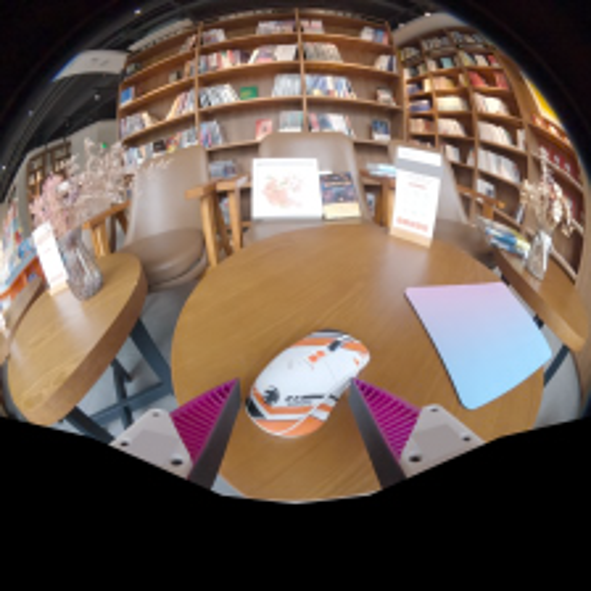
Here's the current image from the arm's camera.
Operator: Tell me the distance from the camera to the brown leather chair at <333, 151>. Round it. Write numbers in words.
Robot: Ninety centimetres
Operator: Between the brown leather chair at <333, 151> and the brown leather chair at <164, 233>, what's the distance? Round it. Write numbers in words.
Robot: Eighty-six centimetres
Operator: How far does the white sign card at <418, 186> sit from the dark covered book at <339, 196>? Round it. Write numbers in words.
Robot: Fifty-three centimetres
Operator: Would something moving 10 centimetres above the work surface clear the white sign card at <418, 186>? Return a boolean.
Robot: False
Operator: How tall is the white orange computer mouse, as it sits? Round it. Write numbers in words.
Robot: Three centimetres
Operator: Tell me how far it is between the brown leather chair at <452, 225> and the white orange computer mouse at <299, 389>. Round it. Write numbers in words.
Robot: One hundred twelve centimetres
